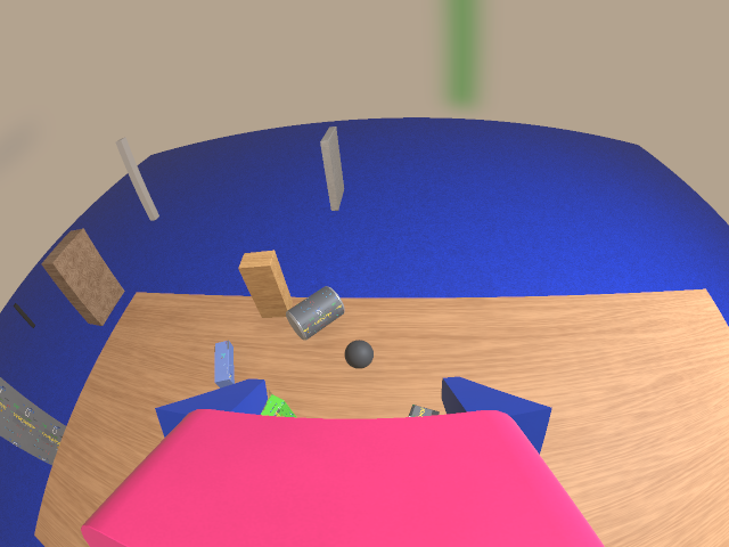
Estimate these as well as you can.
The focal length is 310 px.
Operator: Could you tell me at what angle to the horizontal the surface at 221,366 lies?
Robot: 0°
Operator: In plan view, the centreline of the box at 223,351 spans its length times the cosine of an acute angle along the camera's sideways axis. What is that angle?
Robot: 74°
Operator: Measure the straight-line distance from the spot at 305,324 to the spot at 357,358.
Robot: 129 mm
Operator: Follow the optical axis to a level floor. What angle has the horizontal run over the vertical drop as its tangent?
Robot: 46°
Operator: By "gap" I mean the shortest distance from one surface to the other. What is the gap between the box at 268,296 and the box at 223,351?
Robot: 100 mm
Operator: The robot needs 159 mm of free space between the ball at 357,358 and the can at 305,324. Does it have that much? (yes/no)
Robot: no
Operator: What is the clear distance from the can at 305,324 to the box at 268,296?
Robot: 25 mm
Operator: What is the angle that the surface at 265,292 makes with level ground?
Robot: 90°
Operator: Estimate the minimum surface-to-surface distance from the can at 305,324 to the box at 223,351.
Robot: 143 mm
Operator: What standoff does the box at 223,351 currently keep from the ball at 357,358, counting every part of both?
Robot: 241 mm
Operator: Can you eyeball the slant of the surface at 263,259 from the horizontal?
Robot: 1°
